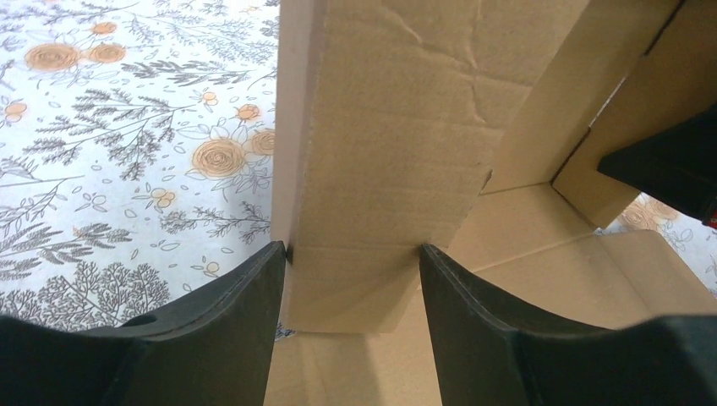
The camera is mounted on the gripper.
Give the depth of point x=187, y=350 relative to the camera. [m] about 0.065 metres
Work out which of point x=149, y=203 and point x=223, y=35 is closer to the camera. point x=149, y=203
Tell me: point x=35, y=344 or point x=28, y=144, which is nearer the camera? point x=35, y=344
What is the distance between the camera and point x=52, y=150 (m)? about 0.261 metres
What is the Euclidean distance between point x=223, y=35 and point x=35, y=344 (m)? about 0.395 metres
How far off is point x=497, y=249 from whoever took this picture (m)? about 0.280 metres
